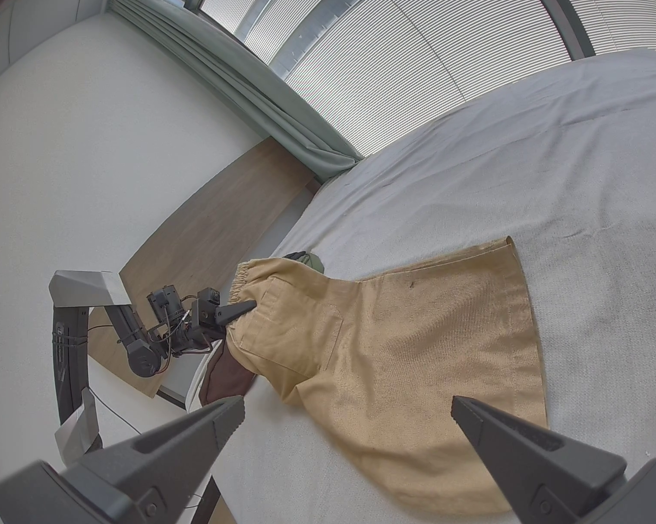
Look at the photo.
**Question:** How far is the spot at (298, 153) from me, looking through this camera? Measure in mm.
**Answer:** Roughly 1277 millimetres.

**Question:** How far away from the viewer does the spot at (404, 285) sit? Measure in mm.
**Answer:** About 306 millimetres from the camera.

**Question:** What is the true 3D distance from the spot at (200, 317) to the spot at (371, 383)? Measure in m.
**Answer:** ~0.255 metres

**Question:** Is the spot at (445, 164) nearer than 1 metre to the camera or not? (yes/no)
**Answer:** Yes

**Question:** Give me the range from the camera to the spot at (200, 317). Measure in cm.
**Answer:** Close to 30.0 centimetres.

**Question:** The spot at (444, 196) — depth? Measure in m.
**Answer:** It's 0.387 metres away.

